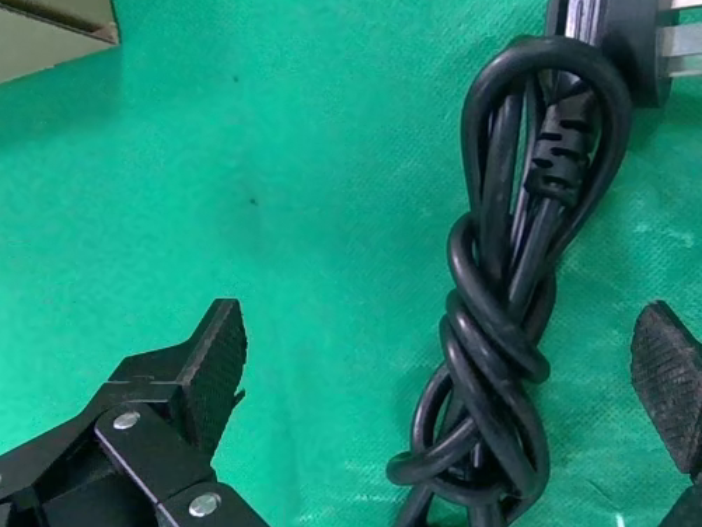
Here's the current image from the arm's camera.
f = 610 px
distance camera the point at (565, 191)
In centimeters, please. 14.5 centimeters
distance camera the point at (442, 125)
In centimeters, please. 17.8 centimeters
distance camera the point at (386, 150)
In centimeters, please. 18.5 centimeters
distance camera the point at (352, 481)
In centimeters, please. 20.4 centimeters
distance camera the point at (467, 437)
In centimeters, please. 15.8 centimeters
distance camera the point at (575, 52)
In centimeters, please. 13.3 centimeters
